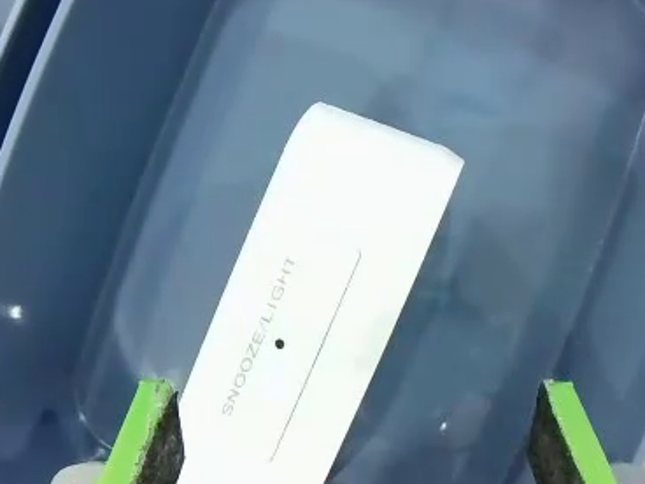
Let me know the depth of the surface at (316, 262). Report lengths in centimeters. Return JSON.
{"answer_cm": 17.1}
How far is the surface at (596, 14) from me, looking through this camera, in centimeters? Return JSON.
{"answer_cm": 23.0}
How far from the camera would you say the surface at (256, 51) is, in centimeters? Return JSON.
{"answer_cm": 25.0}
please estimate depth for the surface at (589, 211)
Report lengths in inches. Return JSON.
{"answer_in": 9.2}
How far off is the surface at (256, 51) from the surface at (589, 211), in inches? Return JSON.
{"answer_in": 5.8}
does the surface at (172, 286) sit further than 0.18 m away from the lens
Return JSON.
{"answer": true}
